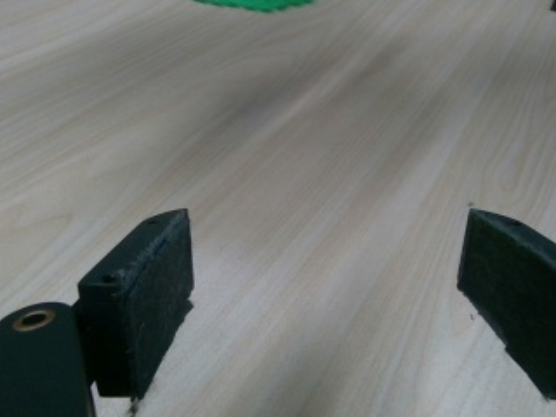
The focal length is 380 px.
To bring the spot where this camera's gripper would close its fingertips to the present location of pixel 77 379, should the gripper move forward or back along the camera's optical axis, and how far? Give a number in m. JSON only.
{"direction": "back", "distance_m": 0.058}

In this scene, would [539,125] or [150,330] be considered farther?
[539,125]

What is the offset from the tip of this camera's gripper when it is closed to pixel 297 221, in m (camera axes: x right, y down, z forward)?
(-0.005, -0.001, 0.069)

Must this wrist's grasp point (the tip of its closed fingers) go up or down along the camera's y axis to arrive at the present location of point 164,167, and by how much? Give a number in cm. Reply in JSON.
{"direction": "up", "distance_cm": 2.9}

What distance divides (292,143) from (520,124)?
0.151 m

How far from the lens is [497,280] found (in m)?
0.077

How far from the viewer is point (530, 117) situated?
0.241 metres

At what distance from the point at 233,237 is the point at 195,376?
2.40 inches

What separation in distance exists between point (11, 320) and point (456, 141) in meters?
0.227

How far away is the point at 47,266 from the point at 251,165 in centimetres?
10.3

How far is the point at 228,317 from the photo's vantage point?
15.2 centimetres

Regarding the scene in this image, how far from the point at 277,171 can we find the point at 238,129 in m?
0.038

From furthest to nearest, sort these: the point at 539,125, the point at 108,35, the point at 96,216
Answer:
the point at 108,35, the point at 539,125, the point at 96,216

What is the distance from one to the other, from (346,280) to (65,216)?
13.1cm

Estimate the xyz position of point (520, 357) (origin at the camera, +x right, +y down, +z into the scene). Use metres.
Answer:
(0.048, 0.029, 0.072)

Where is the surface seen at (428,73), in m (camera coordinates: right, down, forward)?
(0.107, -0.096, 0.264)

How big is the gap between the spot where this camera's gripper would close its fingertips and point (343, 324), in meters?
0.057

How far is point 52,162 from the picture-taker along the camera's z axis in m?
0.195

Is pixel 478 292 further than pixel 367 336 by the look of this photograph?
No

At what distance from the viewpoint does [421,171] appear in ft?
0.677

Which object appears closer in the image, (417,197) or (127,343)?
(127,343)

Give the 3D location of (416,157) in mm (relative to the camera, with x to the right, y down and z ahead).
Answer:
(79, -29, 213)

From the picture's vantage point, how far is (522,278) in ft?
0.233

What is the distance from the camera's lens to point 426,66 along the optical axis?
26.9 cm

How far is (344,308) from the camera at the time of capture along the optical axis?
0.157m

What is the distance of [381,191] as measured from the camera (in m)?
0.196

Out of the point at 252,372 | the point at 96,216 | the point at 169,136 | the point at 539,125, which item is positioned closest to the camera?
the point at 252,372
